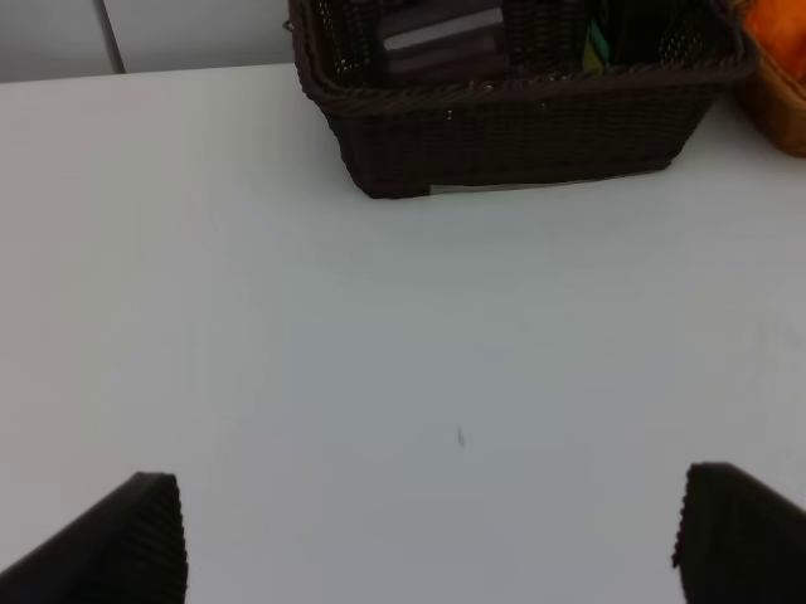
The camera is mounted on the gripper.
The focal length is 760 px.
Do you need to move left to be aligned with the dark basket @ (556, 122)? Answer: no
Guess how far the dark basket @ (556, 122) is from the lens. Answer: 48.9 centimetres
